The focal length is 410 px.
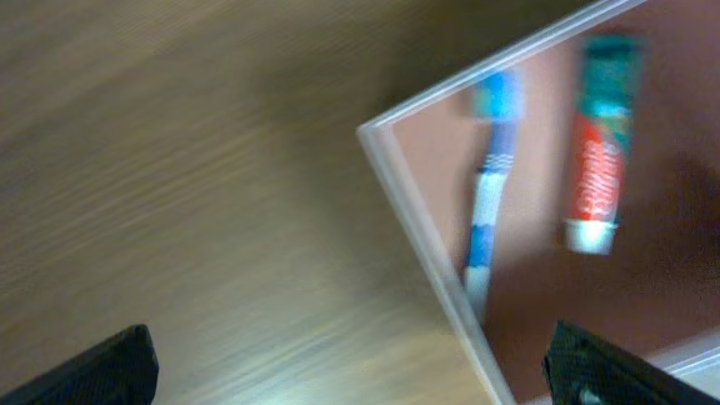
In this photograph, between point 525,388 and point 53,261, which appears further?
point 53,261

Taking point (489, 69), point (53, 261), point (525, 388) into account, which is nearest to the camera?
point (525, 388)

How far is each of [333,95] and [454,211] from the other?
0.121m

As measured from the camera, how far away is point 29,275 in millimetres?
319

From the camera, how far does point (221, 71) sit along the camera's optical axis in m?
0.284

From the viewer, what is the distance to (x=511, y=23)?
0.272 metres

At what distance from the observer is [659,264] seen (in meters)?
0.300

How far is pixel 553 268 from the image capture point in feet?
1.002

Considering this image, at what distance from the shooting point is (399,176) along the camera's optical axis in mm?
295

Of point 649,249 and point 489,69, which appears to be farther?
point 649,249

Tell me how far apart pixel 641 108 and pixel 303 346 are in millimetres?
304

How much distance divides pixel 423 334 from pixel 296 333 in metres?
0.100

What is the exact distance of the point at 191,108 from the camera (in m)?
0.290

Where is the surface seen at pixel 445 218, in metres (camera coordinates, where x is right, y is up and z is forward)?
(0.063, -0.011, 0.300)

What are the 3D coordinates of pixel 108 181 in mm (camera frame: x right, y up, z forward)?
(-191, 16, 302)

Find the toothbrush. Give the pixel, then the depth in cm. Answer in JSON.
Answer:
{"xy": [490, 213], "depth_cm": 29.8}

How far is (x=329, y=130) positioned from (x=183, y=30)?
12.3 cm

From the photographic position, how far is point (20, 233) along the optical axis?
0.312 metres

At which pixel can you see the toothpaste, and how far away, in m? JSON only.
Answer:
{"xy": [598, 150], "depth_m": 0.266}
